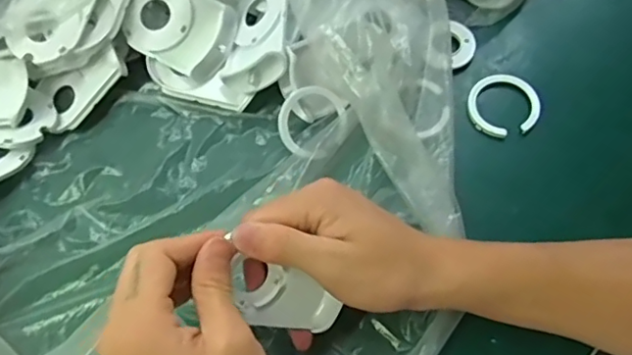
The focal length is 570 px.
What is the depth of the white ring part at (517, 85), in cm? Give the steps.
Edge pixels: (467, 106), (541, 106)
Physical size ≈ 5.5 cm
Size in the image = 541 - 467 = 74 px
Distance from the camera = focal length · physical size / size in the image = 570 · 5.5 / 74 = 42.4 cm
